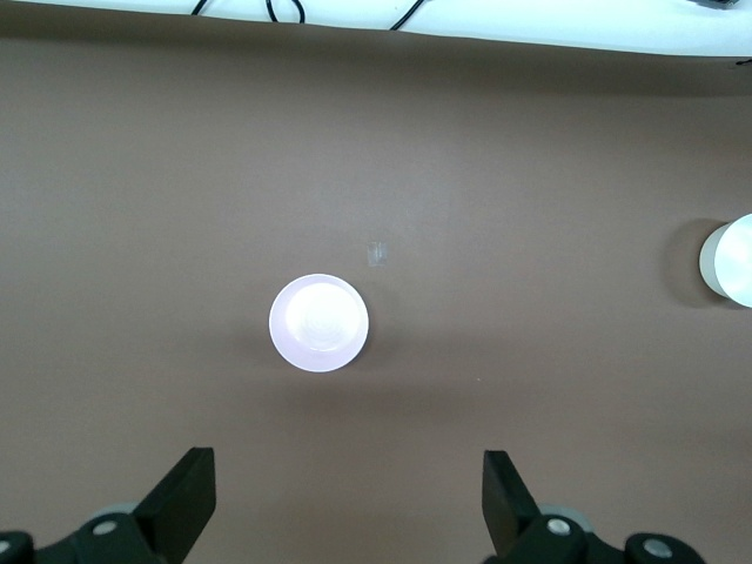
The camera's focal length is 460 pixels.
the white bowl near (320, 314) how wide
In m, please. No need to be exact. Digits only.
0.12
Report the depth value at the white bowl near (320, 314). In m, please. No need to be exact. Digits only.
0.58
